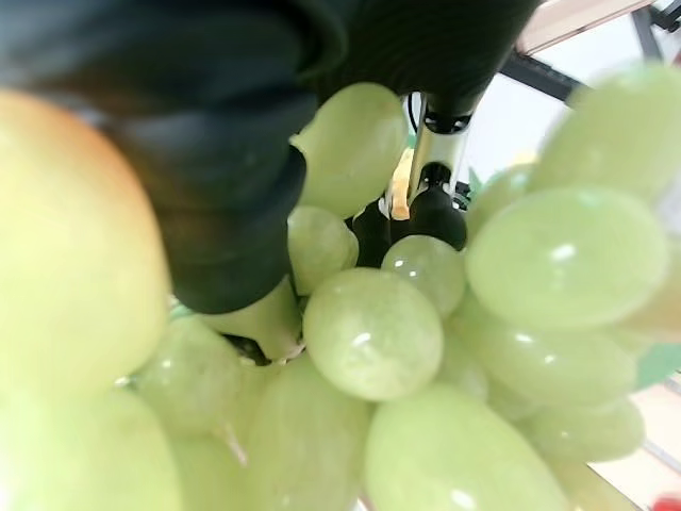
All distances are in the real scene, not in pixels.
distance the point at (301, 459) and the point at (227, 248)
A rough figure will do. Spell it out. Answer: Two inches
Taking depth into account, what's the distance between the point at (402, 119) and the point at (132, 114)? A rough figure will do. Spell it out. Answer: Three inches
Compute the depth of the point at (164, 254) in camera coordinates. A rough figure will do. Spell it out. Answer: Two inches
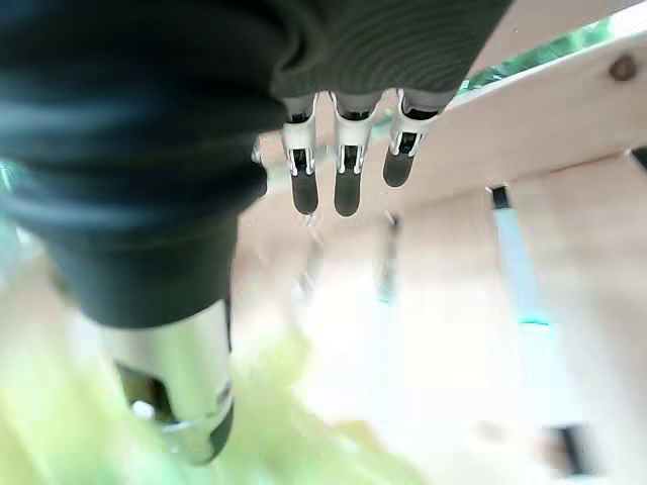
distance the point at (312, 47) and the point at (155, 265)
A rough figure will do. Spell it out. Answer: Two inches
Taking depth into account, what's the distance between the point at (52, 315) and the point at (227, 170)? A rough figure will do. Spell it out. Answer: Eight inches
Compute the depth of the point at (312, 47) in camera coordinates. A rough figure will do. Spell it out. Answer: Two inches
